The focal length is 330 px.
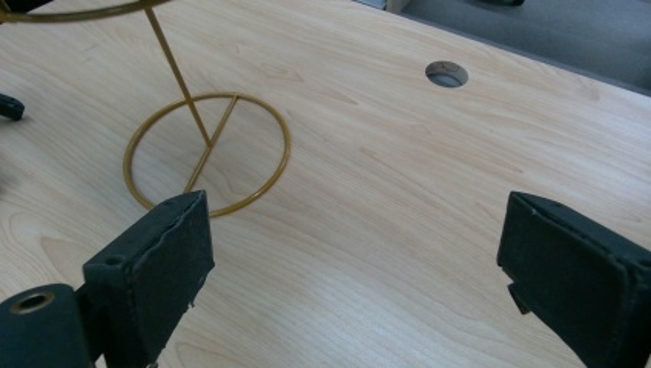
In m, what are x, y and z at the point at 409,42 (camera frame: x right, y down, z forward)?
(0.108, -0.183, 0.428)

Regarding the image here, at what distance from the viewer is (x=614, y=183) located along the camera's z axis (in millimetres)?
305

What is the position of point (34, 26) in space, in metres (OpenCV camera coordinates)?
(-0.394, -0.213, 0.451)

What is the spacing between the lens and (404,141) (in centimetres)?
33.2

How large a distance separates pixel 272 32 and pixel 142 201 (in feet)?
0.913

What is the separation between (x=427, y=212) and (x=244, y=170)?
0.168 m

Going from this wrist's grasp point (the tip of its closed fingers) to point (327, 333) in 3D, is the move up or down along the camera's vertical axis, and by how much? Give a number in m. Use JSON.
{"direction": "down", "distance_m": 0.098}

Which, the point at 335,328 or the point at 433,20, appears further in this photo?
the point at 433,20

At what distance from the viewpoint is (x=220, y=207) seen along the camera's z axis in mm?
288

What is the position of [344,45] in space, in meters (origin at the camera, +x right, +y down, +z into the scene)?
(0.025, -0.177, 0.425)

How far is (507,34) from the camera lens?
1.502m

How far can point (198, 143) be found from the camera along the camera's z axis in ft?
1.082

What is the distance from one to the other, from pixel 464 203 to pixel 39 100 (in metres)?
0.460

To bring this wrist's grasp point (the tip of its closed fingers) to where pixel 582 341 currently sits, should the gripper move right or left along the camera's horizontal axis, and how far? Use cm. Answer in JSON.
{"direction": "right", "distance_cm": 4.2}

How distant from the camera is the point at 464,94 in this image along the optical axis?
1.222ft

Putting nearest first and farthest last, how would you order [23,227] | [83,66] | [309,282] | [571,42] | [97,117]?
1. [309,282]
2. [23,227]
3. [97,117]
4. [83,66]
5. [571,42]

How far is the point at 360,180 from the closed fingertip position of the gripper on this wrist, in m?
0.195

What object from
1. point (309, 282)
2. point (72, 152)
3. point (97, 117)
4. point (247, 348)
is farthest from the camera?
point (97, 117)

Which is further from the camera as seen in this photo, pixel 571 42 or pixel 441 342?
pixel 571 42

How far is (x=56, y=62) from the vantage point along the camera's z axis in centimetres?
40.8

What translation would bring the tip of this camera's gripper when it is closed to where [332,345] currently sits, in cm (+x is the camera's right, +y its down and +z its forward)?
(-0.4, 10.4, 11.5)

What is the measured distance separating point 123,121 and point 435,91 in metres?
0.339

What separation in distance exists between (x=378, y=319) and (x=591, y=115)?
0.322m

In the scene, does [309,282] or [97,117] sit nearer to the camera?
[309,282]

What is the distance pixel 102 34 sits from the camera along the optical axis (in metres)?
0.442

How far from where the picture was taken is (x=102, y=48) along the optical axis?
1.390 ft

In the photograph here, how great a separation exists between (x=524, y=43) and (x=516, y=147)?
1.456 m
